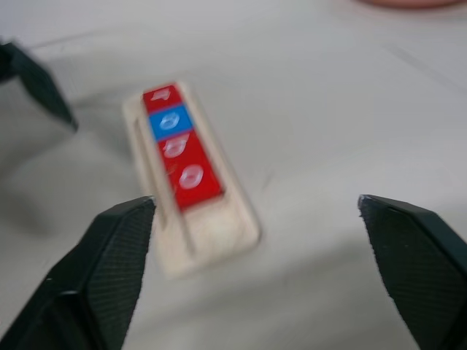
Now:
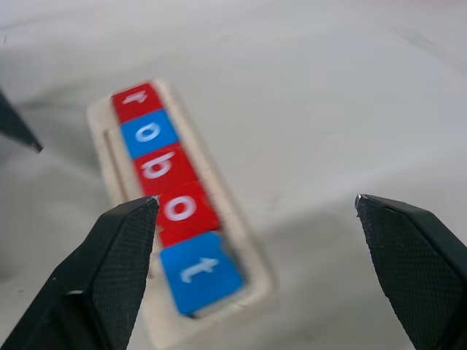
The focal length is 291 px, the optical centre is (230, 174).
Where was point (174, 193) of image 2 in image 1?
[187, 167]
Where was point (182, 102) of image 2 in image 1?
[199, 101]
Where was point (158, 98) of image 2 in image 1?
[180, 96]
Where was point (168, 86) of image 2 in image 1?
[188, 88]
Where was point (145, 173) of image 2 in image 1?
[166, 153]
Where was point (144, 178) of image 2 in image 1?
[165, 157]
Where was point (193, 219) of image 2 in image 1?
[200, 187]
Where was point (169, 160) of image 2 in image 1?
[185, 143]
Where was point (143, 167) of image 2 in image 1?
[164, 148]
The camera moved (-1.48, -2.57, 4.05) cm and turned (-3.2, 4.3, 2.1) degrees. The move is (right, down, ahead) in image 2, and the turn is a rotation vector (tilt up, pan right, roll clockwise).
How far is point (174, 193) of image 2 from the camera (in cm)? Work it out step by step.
Match in image 1: (187, 167)
Lens distortion: small
Without the rotation = (187, 167) rotated by (3.2, -4.3, -2.1) degrees = (164, 152)
Shift in y = 152 − 193 = -41 px
Pixels from centre = 152 − 174 = -22 px
Depth = (focal length × move down − pixels from centre × move ahead) / shift = (291 × (-2.57) − (-22) × 4.05) / (-41) = (-747.87 − (-89.1)) / (-41) = -658.77 / (-41) = 16.1 cm
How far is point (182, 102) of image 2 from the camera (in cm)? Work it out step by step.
Match in image 1: (199, 101)
Lens distortion: small
Without the rotation = (199, 101) rotated by (3.2, -4.3, -2.1) degrees = (173, 84)
Shift in y = 84 − 102 = -18 px
Pixels from centre = 84 − 174 = -90 px
Depth = (focal length × move down − pixels from centre × move ahead) / shift = (291 × (-2.57) − (-90) × 4.05) / (-18) = (-747.87 − (-364.5)) / (-18) = -383.37 / (-18) = 21.3 cm
